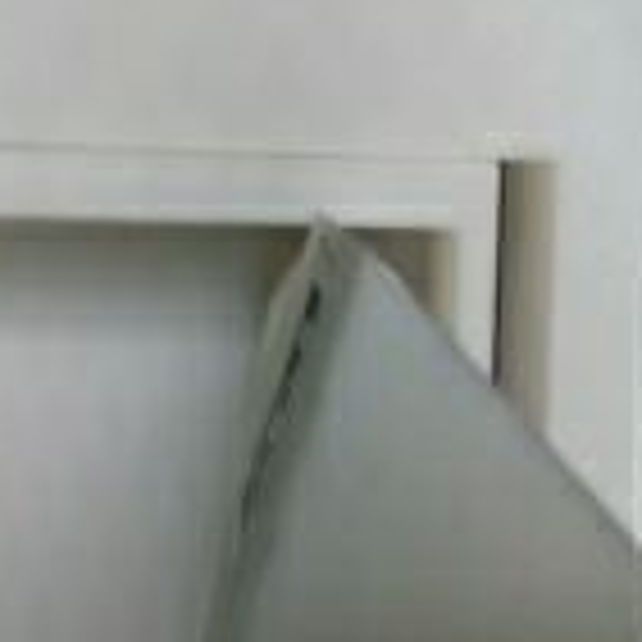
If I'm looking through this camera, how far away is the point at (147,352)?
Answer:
5.7 in
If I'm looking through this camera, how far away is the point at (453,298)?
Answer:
4.8 in
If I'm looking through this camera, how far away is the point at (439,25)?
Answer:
4.6 in
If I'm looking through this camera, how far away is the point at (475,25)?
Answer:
4.6 in
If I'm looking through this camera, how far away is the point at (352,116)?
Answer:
4.6 in
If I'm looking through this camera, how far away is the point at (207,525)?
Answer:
5.9 in
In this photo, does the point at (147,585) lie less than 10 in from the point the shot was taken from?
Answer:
Yes
